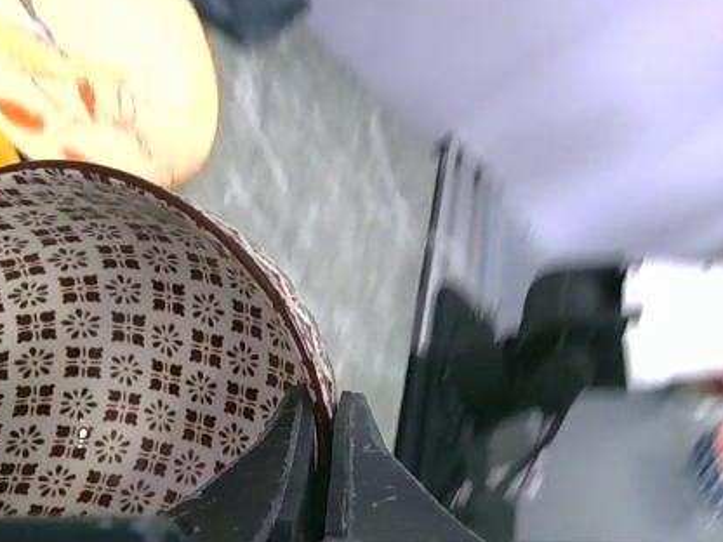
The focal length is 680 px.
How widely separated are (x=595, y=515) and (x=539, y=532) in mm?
101

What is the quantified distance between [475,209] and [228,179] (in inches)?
11.80

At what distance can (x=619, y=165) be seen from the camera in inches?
27.67

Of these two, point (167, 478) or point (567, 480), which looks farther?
point (567, 480)

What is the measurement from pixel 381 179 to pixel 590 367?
0.816ft

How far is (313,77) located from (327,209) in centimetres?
13.2

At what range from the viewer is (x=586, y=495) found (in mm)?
597

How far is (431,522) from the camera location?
78 mm

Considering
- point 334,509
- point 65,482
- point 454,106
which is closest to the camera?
point 334,509

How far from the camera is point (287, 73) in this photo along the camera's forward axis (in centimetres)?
55.0

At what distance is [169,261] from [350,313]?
1.021 ft

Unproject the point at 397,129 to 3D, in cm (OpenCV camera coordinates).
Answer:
(3.3, -12.9, 63.8)

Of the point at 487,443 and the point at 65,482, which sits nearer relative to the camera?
the point at 65,482

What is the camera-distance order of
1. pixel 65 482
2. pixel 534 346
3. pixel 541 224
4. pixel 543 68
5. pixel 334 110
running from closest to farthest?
pixel 65 482 → pixel 534 346 → pixel 334 110 → pixel 543 68 → pixel 541 224

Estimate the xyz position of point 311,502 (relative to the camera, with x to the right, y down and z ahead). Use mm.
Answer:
(-6, 29, 84)

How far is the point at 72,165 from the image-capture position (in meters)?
0.138

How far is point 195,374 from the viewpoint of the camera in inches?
7.09

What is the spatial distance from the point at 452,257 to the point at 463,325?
2.82 inches

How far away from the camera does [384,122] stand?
62.6 centimetres

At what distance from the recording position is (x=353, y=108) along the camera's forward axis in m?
0.599

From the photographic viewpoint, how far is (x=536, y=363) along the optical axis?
1.415ft

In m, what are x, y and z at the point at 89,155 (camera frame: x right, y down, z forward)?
(-0.142, -0.060, 0.360)

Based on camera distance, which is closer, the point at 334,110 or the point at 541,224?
the point at 334,110
